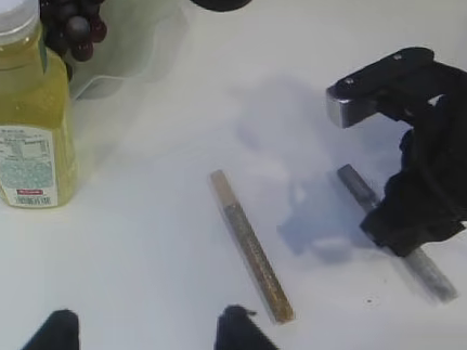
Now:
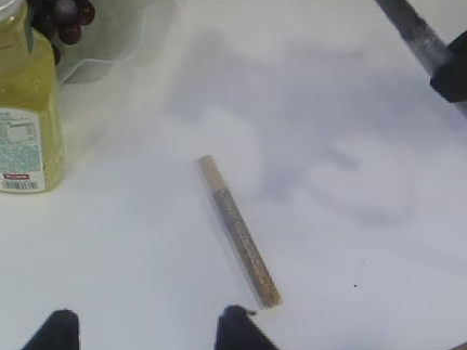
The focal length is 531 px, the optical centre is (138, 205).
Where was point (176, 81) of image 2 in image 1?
[186, 97]
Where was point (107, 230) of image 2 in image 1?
[119, 245]
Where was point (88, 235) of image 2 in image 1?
[100, 250]
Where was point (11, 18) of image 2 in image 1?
[26, 39]
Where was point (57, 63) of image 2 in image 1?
[70, 80]
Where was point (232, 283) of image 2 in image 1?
[243, 296]
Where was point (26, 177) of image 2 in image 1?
[39, 192]
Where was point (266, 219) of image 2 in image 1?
[278, 233]
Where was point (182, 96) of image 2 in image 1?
[193, 112]
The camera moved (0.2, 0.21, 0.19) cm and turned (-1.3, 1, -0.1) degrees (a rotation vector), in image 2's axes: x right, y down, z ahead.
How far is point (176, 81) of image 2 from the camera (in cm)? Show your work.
Same point in image 1: (186, 97)
Lens distortion: small
Without the rotation = (186, 97) rotated by (1.3, -1, 0.1) degrees = (177, 85)
Parallax in y = 85 - 81 = 4 px, too small to triangulate
Depth by eye ~ 47.1 cm
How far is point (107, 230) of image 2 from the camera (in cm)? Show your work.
Same point in image 1: (119, 245)
Lens distortion: small
Without the rotation = (119, 245) rotated by (1.3, -1, 0.1) degrees = (110, 233)
Parallax in x = 110 - 107 = 3 px, too small to triangulate
Depth by eye ~ 41.4 cm
